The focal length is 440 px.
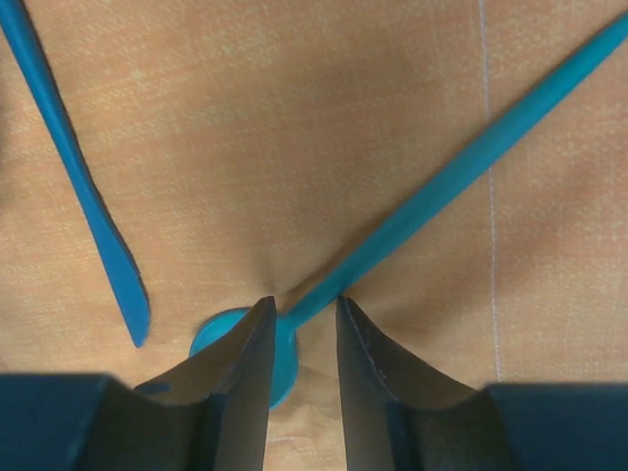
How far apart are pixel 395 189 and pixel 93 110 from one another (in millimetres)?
101

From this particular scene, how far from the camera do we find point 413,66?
0.371 ft

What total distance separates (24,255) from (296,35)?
0.487ft

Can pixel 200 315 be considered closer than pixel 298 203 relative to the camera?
No

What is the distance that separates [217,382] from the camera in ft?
0.25

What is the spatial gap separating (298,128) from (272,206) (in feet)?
0.09

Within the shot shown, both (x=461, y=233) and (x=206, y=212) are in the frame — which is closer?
(x=461, y=233)

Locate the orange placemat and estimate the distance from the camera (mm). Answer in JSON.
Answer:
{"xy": [282, 110], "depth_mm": 127}

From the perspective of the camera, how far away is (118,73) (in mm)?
136

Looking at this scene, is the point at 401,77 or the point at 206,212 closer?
the point at 401,77

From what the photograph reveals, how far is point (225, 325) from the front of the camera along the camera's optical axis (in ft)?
0.55

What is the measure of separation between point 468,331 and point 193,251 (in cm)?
9.8

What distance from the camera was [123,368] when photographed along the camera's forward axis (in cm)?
19.9

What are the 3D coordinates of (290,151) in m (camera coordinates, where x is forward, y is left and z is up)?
(0.132, 0.007, 0.025)

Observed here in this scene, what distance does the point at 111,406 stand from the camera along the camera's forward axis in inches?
1.36

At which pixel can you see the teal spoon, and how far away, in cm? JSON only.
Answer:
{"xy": [452, 179], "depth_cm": 12.2}

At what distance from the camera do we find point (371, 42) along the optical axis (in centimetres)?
11.3

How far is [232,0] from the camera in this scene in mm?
118

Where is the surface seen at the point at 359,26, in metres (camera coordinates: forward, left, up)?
(0.112, -0.011, 0.052)
